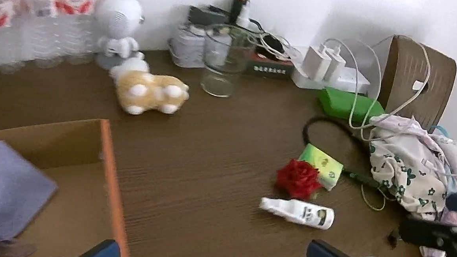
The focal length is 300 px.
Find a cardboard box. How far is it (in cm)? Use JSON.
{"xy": [75, 153], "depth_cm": 34.3}
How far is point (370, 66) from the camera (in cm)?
78.0
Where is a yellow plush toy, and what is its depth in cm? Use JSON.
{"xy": [141, 90], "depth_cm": 40.4}
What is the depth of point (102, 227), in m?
0.313
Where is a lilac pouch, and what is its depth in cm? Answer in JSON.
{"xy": [9, 188], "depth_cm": 27.1}
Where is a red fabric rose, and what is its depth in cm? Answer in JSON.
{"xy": [296, 178], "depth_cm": 38.4}
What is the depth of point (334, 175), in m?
0.421
